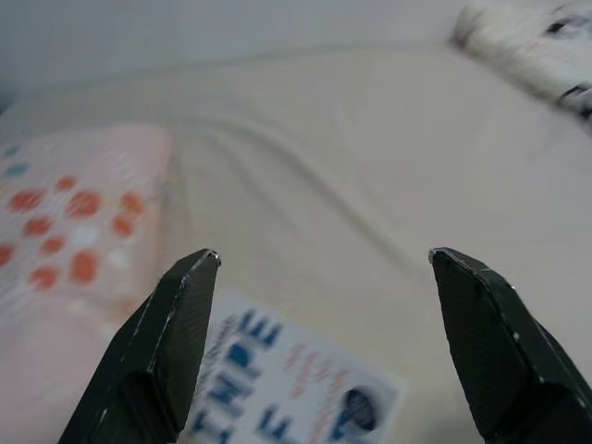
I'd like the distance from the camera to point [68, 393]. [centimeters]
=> Approximately 31.1 cm
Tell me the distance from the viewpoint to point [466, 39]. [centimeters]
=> Approximately 90.4 cm
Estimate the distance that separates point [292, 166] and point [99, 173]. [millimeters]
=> Approximately 277 mm
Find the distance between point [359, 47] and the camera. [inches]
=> Approximately 35.0 in
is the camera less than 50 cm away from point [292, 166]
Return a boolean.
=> False
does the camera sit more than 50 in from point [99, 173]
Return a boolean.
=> False
